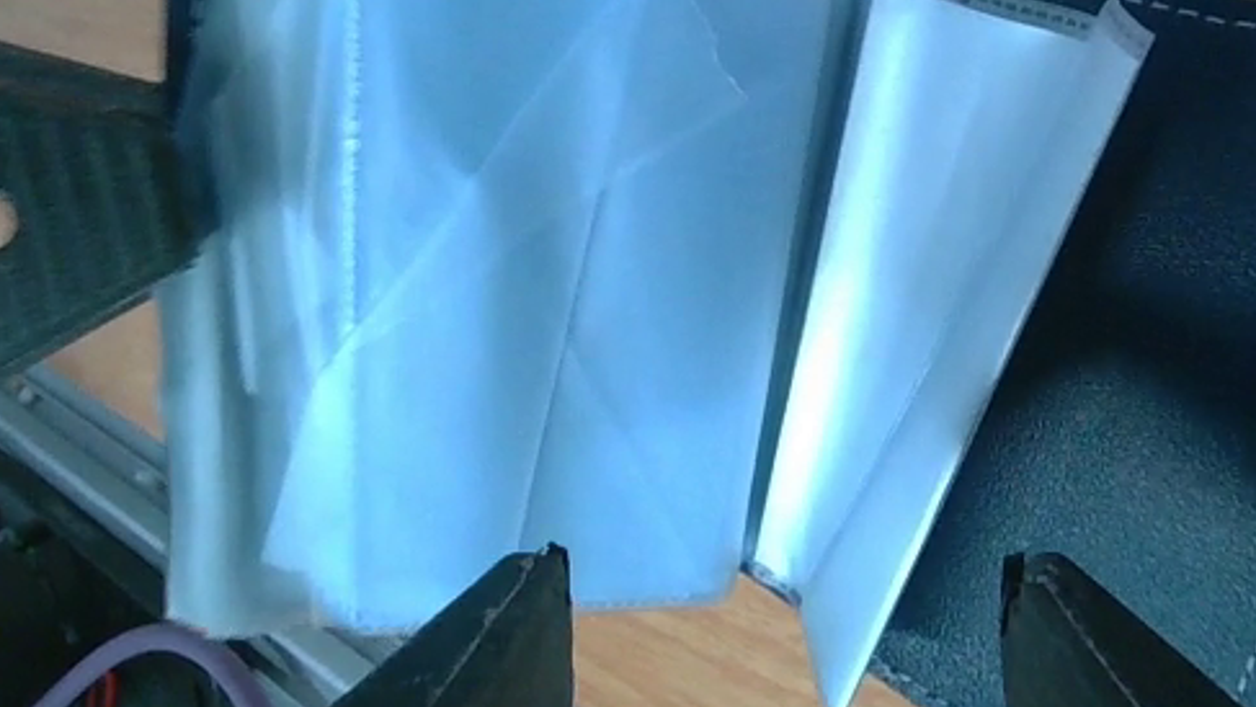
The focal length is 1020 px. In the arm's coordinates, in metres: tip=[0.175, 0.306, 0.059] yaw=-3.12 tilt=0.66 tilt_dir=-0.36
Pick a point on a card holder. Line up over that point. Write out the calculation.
Card holder: pixel (1190, 416)
Spot straight below the gripper: (942, 487)
Gap right in the image ≈ 0.023 m
Gap up in the image ≈ 0.011 m
Image right, in the arm's axes = (cos(yaw), sin(yaw)) = (cos(-3.12), sin(-3.12)) = (-1.000, -0.022)
Image up, in the arm's axes = (-sin(yaw), cos(yaw)) = (0.022, -1.000)
Move = gap right × image right + gap up × image up = 0.023 × (-1.000, -0.022) + 0.011 × (0.022, -1.000) = (-0.023, -0.012) m
New position = tip + move = (0.175, 0.306) + (-0.023, -0.012) = (0.152, 0.294) m
Length of the move = √((-0.023)² + (-0.012)²) = 0.026 m
Lined up already (within 0.02 m)? 0.026 ≥ 0.02, so no
